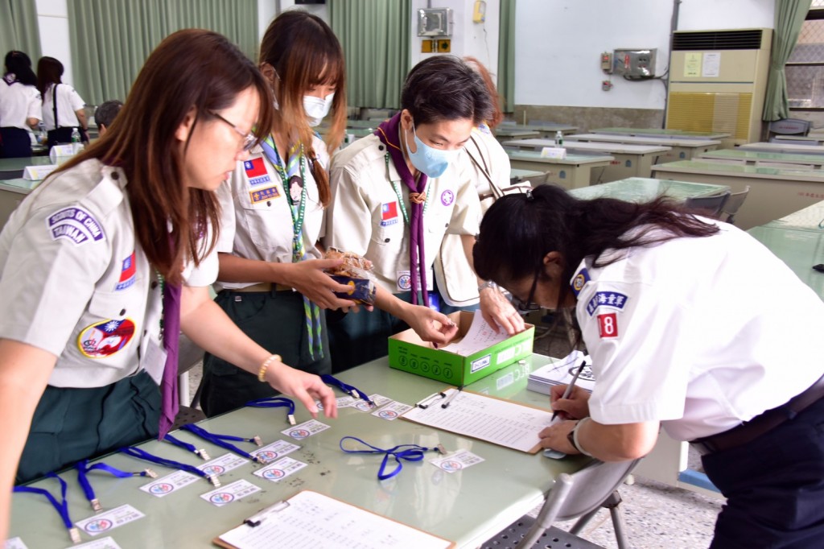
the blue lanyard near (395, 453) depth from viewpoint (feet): 6
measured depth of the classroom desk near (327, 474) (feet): 6
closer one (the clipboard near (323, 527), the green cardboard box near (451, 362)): clipboard
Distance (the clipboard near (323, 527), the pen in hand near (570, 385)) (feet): 2
